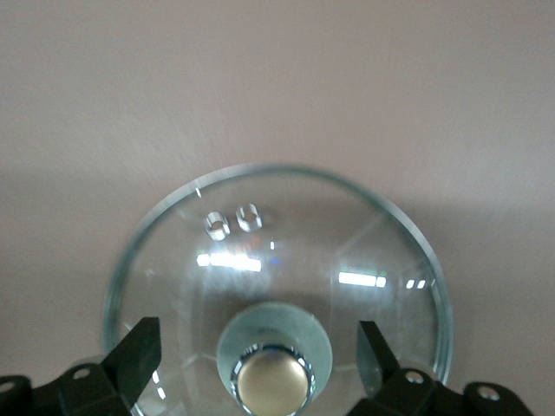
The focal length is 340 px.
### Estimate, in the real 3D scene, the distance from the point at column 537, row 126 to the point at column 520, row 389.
7.3 inches.

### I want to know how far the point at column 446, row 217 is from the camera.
9.0 inches.

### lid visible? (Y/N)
Y.

